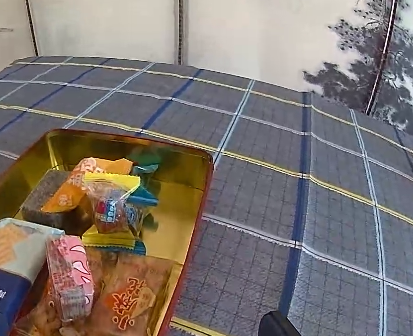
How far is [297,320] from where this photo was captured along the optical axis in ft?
0.691

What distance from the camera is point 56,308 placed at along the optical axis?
0.520ft

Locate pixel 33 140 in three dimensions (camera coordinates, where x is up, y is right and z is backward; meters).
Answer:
(0.044, -0.225, -0.360)

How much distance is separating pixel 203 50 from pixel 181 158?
1.800 ft

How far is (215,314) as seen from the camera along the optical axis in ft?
0.681

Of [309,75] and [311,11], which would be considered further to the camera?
[309,75]

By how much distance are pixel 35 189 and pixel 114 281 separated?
12.4 cm

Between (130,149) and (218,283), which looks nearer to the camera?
(218,283)

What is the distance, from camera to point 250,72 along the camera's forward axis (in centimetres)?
74.9

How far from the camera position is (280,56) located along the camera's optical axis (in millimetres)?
700

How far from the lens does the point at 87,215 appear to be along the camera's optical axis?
0.796 ft

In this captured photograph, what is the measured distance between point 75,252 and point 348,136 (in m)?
0.446

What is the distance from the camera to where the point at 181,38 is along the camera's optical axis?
29.54 inches

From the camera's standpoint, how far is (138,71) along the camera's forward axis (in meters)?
0.581

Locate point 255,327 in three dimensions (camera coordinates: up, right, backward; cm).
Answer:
(-11.4, 4.1, -20.3)

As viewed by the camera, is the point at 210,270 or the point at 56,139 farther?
the point at 56,139

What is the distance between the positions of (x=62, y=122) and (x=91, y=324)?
319 millimetres

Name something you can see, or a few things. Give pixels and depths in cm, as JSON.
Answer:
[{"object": "pink packet", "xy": [71, 280], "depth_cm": 15.5}]
